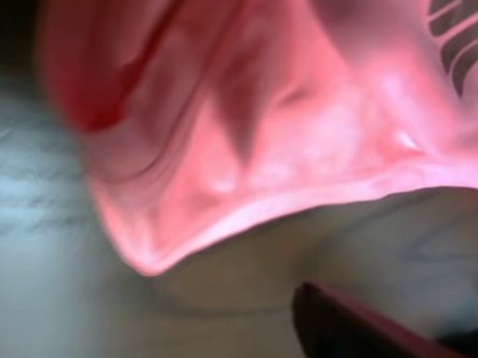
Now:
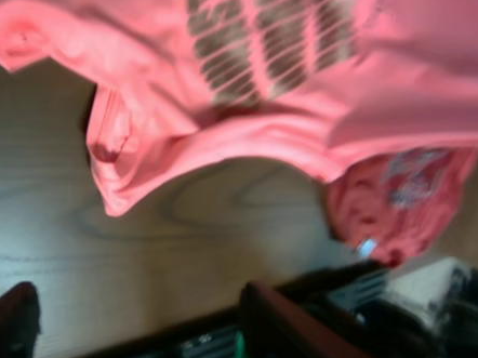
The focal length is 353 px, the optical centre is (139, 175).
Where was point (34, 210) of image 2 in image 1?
[59, 268]
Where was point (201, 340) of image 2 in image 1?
out of view
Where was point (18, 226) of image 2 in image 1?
[19, 299]
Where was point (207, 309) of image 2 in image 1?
out of view
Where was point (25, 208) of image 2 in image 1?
[39, 264]
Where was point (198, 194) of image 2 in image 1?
[367, 241]
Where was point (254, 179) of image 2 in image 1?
[454, 220]
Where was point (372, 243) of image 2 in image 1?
out of view
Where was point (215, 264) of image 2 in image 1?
hidden
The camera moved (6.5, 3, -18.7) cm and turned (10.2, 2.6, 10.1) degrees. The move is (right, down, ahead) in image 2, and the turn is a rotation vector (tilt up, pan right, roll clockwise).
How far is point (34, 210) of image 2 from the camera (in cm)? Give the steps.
In image 1: (59, 268)
Lens distortion: small
Corrected for the turn = (59, 268) rotated by (-10.2, -2.6, -10.1) degrees = (61, 356)
Parallax in y = 356 − 210 = 146 px
Pixels from centre = 356 − 175 = 181 px
Depth = (focal length × move down − pixels from centre × move ahead) ÷ parallax = (353 × 3 − 181 × (-18.7)) ÷ 146 = (1059 − (-3384.7)) ÷ 146 = 4443.7 ÷ 146 = 30.4 cm
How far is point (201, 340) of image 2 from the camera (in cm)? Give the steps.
In image 1: out of view, so can't triangulate
Depth by eye ≈ 43.0 cm
